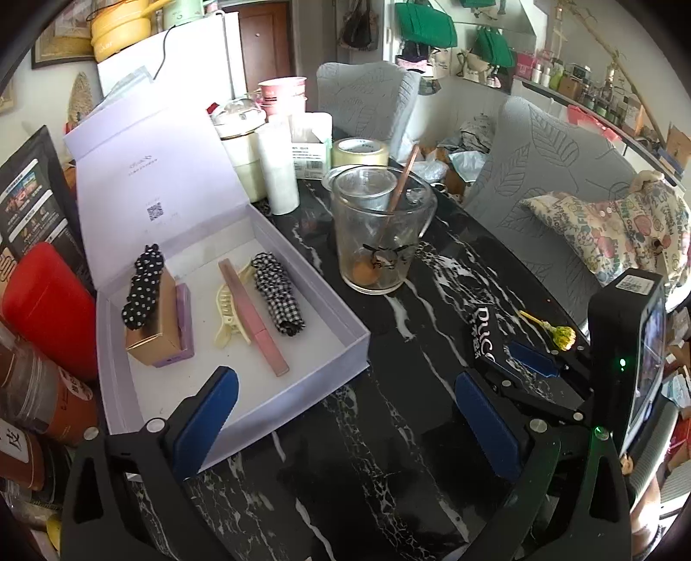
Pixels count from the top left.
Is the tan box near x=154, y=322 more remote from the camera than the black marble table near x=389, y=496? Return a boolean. True
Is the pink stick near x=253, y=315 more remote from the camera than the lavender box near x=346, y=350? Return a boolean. True
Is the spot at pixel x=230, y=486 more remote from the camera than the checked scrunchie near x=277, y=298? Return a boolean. False
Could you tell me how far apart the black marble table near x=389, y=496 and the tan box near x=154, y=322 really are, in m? 0.241 m
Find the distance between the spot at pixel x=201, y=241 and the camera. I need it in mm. 281 mm
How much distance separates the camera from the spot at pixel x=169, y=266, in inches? 10.5 in
